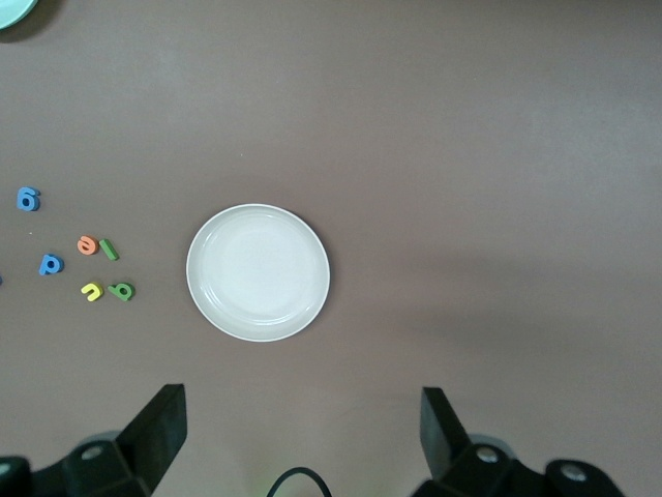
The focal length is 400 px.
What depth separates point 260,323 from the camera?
0.591m

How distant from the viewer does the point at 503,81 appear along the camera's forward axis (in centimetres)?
51.4

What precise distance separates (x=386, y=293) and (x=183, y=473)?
1.504ft

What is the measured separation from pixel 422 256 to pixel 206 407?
41.3cm

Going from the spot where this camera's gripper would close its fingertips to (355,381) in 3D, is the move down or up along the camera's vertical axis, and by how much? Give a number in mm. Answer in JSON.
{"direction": "down", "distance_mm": 143}

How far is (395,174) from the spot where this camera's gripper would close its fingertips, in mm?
424

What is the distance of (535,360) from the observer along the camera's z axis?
1.981 ft

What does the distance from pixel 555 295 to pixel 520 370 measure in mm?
126

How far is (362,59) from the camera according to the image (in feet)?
1.674

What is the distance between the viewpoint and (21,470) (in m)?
0.099

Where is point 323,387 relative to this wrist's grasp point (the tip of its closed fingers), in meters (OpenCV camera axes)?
(-0.005, 0.154, 0.457)

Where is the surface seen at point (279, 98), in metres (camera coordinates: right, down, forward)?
(-0.070, -0.198, 0.523)

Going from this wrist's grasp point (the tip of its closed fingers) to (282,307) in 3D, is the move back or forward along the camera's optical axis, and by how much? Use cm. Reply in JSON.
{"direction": "forward", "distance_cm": 42.4}

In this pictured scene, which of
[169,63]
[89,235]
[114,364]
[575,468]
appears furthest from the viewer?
[114,364]

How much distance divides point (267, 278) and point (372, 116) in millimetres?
267

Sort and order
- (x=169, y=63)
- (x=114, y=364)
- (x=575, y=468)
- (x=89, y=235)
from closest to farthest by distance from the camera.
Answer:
(x=575, y=468)
(x=169, y=63)
(x=89, y=235)
(x=114, y=364)

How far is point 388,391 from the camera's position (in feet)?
2.035

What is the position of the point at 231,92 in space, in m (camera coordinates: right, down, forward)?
(-0.134, -0.206, 0.522)

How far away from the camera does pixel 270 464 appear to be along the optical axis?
65.6 centimetres

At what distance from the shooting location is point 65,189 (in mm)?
554

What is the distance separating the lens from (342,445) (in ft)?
2.115

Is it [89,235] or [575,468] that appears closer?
[575,468]

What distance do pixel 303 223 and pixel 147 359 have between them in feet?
1.085

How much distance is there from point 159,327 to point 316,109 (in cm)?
39.3

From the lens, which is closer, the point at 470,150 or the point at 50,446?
the point at 470,150

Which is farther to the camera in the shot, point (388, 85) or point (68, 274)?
point (68, 274)

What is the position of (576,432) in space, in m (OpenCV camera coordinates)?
(0.387, 0.290, 0.631)
